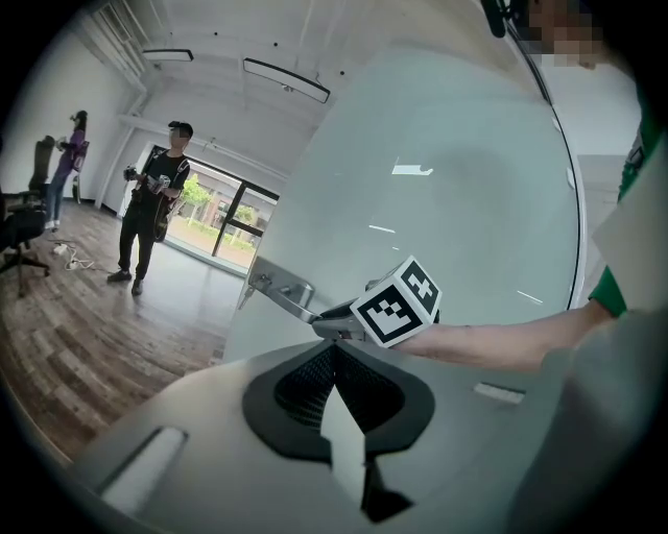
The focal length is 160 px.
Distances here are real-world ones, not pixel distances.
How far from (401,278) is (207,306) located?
2063mm

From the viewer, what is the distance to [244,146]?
7.269 feet

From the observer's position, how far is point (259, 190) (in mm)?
2721

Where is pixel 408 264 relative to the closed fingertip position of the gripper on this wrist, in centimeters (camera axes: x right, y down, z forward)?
(7.8, -5.1, 6.2)

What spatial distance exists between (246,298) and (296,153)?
3.112 m

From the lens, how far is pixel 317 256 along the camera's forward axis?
33.7 cm

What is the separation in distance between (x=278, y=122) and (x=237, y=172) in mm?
1231

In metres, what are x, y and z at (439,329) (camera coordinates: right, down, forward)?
(0.124, 0.078, 0.157)

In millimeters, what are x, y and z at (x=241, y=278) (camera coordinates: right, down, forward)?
(-1672, 302, 2615)

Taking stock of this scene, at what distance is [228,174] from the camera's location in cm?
245.2

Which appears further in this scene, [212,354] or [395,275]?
[212,354]

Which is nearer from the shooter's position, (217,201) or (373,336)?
(373,336)

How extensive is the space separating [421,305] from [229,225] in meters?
3.377

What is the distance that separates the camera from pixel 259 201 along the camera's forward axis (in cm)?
278.2

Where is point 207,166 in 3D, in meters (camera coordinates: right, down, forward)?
(-2.433, -1.848, 2.261)

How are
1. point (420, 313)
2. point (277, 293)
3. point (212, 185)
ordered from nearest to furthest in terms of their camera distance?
point (420, 313), point (277, 293), point (212, 185)

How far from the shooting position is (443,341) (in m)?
0.146

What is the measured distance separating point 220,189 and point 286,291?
335.2 centimetres

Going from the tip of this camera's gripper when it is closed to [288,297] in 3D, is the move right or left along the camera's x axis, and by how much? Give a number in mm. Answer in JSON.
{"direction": "left", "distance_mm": 104}

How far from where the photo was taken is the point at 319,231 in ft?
1.132

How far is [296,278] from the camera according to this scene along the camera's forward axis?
33.0cm

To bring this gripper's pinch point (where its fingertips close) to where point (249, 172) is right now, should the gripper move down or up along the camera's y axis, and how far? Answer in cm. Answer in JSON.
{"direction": "up", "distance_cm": 171.5}

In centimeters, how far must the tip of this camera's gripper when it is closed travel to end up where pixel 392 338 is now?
7.8

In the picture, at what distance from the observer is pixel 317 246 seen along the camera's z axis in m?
0.340

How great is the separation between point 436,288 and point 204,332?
1745 millimetres

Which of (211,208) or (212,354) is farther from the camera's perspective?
(211,208)

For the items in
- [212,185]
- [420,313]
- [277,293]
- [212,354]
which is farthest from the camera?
[212,185]
